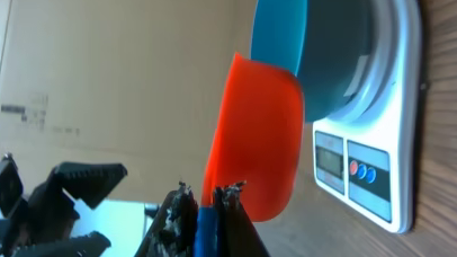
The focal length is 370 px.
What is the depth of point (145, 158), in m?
1.13
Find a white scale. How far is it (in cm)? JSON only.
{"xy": [364, 136], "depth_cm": 31.4}
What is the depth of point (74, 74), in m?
1.06
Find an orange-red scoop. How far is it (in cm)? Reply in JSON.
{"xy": [258, 134], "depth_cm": 12.0}
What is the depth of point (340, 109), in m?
0.31
